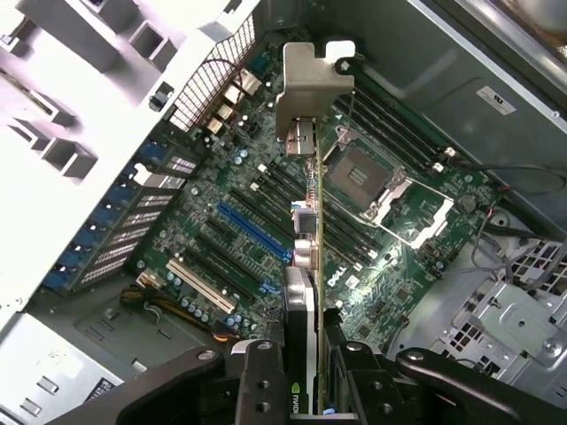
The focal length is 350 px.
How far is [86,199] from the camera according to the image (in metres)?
0.23

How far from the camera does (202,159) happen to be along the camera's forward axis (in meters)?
0.38

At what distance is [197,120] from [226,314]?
0.21m

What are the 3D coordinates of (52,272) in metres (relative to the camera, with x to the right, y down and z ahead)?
(-0.171, 0.041, 0.257)

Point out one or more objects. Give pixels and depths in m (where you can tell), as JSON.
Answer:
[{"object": "CPU socket", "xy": [371, 181], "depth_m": 0.380}, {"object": "gpu", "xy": [315, 230]}]

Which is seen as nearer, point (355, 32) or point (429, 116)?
point (355, 32)

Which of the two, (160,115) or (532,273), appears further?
(532,273)

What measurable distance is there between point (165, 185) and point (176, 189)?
1.71 inches

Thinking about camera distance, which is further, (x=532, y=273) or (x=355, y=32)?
(x=532, y=273)

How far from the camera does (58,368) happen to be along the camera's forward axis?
0.789 feet

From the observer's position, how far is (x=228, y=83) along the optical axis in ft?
1.12

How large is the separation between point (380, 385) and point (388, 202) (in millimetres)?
303

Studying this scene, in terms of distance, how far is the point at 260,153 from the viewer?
0.38 metres

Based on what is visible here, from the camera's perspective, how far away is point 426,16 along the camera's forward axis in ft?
0.75

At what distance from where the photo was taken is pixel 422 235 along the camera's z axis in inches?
13.33

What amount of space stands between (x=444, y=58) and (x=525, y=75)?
61mm

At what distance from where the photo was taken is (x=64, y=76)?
383mm

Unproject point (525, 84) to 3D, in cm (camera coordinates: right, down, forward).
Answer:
(16.4, -8.9, 23.2)
